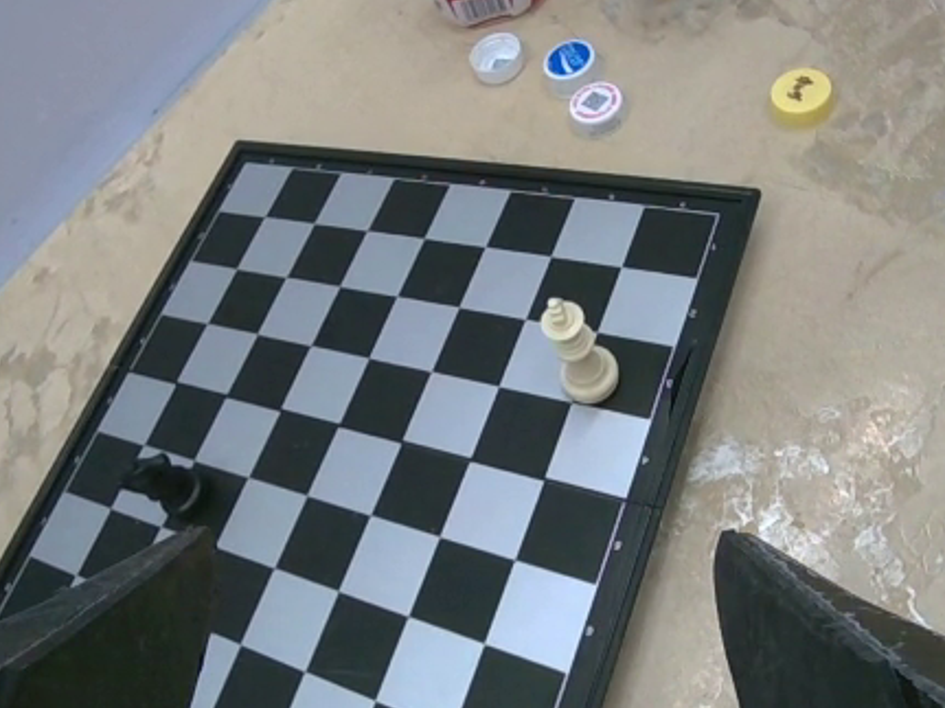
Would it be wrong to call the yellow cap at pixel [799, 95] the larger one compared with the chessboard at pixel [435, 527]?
yes
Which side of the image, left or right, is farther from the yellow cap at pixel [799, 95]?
left
